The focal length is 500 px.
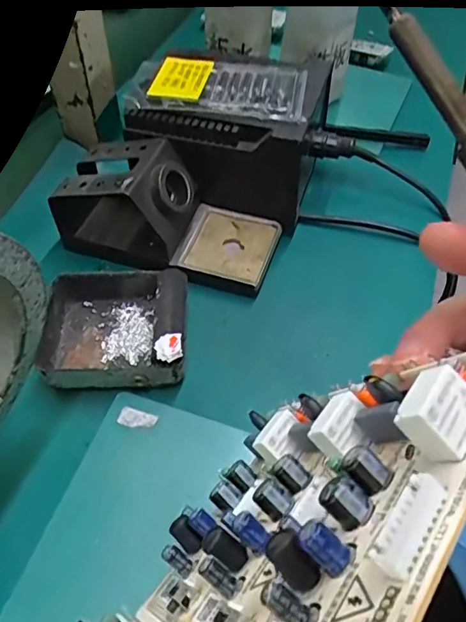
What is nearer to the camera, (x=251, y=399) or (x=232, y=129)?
(x=251, y=399)

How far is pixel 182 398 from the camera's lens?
321 millimetres

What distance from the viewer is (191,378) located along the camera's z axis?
327mm

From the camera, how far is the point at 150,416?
307mm

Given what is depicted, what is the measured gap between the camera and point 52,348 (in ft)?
1.085

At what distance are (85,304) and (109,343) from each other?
41 millimetres

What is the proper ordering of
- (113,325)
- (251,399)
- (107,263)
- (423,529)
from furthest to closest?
1. (107,263)
2. (113,325)
3. (251,399)
4. (423,529)

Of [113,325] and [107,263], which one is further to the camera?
[107,263]

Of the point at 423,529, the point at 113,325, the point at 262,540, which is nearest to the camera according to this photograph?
the point at 423,529

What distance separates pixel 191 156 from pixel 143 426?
0.671 feet

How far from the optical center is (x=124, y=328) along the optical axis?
0.351 m

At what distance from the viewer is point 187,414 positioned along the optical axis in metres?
0.308

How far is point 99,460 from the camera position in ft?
0.971

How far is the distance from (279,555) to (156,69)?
356 millimetres

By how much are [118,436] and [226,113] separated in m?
0.237

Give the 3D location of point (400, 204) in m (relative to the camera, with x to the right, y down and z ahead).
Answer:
(0.144, -0.092, 0.428)

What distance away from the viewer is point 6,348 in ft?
0.820

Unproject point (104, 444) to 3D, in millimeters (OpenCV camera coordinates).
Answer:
(-77, 81, 300)

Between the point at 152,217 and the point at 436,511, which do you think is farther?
the point at 152,217

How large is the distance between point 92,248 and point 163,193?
8.3 cm

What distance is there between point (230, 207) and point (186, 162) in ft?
0.162

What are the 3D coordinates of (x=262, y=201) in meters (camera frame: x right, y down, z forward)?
(0.023, -0.085, 0.388)

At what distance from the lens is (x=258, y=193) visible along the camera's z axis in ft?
1.257
